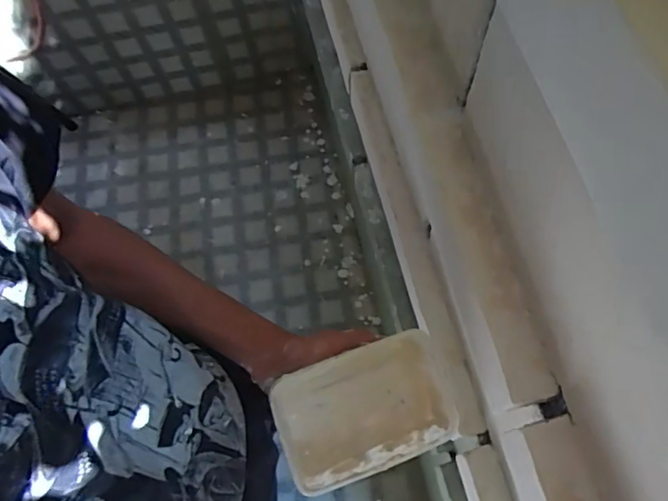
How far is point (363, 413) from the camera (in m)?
0.51
